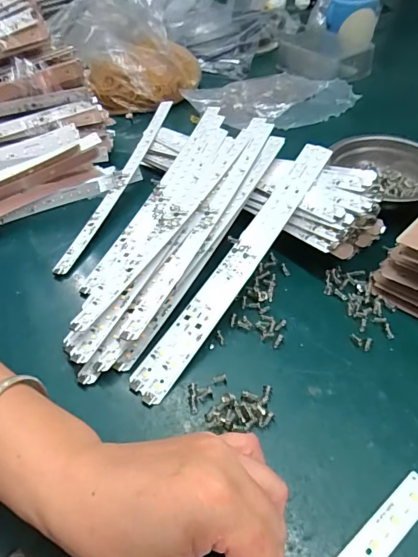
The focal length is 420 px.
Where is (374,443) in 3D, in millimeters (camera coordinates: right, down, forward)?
(110, 109, 275)

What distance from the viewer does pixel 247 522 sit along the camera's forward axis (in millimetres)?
186

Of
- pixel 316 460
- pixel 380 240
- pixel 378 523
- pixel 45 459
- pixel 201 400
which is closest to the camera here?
pixel 45 459

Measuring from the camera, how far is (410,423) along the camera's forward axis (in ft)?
0.93

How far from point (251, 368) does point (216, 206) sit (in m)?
0.15

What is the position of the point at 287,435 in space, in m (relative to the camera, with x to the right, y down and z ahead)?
(0.053, 0.107, 0.282)

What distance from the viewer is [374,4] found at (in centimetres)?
69.4

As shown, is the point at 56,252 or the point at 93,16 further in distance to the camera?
the point at 93,16

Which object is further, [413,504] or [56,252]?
[56,252]

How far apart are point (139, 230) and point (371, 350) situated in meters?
0.24

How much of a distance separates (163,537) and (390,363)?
216mm

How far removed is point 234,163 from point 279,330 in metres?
0.18

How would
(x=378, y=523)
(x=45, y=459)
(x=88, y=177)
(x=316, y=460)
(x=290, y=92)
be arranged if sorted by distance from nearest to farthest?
(x=45, y=459) → (x=378, y=523) → (x=316, y=460) → (x=88, y=177) → (x=290, y=92)

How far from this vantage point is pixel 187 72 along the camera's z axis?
64.2 centimetres

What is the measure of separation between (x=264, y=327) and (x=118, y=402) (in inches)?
5.01

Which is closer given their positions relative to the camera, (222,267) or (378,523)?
(378,523)

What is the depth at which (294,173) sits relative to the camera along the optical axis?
1.307ft

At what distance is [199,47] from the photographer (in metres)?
0.77

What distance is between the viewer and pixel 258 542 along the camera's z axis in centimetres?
18.4

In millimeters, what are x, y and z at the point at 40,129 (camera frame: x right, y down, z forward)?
(-202, -179, 498)

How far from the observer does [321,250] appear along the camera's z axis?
0.37 meters

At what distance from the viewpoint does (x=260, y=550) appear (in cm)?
18.3

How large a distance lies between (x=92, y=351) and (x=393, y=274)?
252 millimetres
